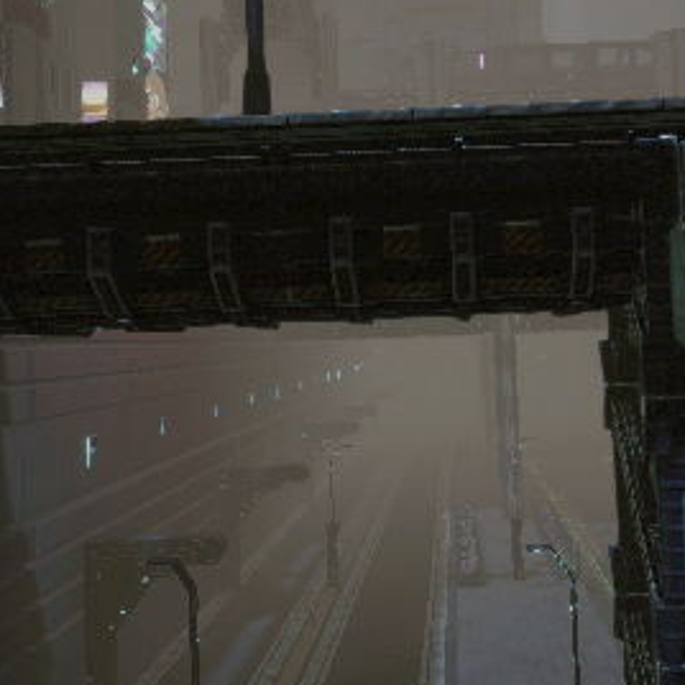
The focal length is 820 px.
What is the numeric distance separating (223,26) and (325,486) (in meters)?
31.0

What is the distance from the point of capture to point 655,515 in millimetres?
9868

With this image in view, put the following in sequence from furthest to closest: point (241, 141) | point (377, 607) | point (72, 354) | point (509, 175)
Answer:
point (377, 607)
point (72, 354)
point (241, 141)
point (509, 175)

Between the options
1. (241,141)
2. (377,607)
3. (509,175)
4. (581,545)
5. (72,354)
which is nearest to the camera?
(509,175)

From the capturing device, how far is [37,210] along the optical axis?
9.50 m

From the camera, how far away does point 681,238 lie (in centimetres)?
892

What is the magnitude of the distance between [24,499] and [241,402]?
19.4 m

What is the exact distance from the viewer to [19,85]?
2887cm

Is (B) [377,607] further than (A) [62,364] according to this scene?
Yes

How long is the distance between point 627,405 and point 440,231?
4436 millimetres

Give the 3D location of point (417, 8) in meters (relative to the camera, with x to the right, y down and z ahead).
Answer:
(6.70, -28.73, 68.04)

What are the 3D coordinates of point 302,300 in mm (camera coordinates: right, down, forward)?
(-406, -532, 9714)

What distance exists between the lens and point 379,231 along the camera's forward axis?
29.7 ft

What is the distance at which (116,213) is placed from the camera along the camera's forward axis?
9465 mm

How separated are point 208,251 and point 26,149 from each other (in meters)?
2.38

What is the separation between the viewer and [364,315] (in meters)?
10.2

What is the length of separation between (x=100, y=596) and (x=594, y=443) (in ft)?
189

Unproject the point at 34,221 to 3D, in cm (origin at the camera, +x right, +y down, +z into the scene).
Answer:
(-340, -142, 968)

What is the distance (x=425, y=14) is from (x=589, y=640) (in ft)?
187

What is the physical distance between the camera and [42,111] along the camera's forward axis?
30.1 metres

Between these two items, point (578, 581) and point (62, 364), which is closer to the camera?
point (62, 364)

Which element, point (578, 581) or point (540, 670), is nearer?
point (540, 670)

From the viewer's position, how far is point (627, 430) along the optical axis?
36.4ft
